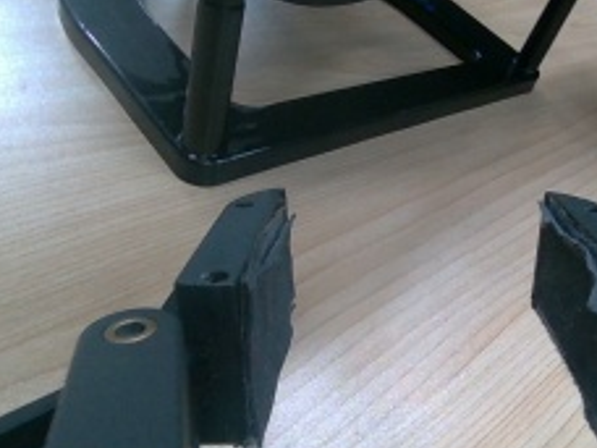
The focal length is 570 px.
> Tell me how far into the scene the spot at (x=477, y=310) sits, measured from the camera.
23.1cm
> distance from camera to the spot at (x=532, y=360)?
21.8cm
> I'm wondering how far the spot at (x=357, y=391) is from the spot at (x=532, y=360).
7.9cm
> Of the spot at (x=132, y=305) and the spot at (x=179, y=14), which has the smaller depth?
the spot at (x=132, y=305)
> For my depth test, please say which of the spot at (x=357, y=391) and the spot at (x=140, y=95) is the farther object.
the spot at (x=140, y=95)
